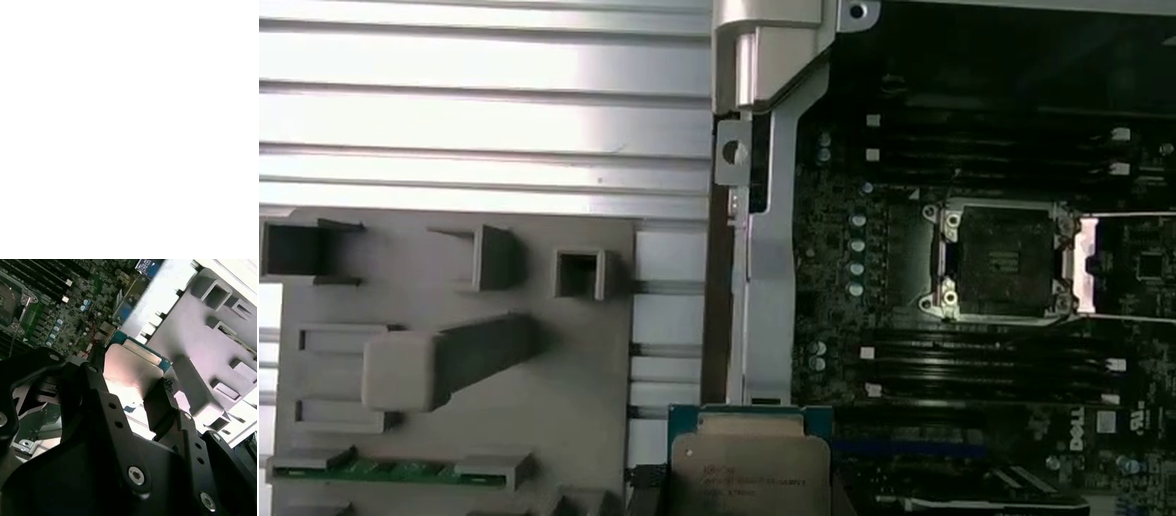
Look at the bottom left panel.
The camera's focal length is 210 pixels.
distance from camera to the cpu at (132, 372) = 0.146 meters
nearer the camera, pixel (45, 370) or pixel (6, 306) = pixel (45, 370)
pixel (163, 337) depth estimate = 0.349 meters
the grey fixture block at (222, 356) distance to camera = 0.369 meters
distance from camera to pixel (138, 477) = 0.064 meters
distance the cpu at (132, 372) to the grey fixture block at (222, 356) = 0.275 meters
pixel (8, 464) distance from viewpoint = 0.060 meters
